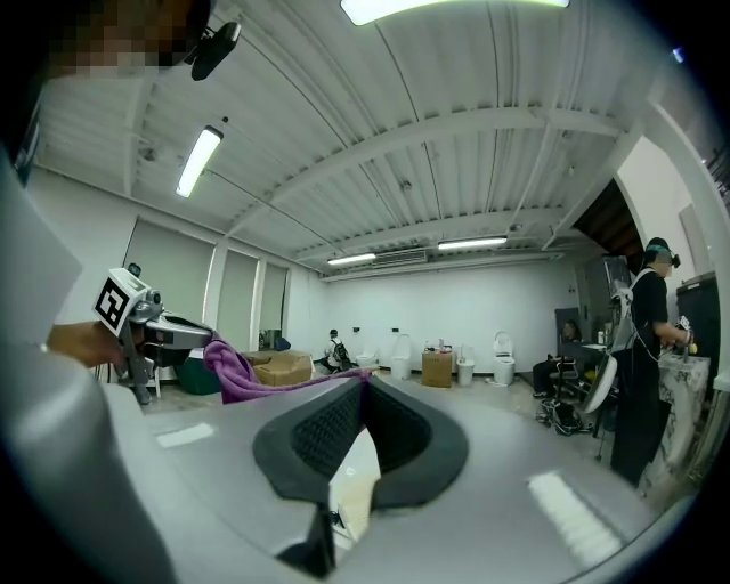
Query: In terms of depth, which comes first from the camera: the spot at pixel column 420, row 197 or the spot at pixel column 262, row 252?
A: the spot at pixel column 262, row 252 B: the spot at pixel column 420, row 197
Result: B
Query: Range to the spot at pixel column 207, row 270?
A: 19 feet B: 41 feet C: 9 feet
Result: C
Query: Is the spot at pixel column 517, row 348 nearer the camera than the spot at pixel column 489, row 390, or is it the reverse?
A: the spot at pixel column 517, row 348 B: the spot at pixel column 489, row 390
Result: B
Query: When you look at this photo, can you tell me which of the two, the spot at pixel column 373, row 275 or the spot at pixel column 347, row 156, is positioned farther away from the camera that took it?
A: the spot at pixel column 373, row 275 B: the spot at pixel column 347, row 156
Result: A
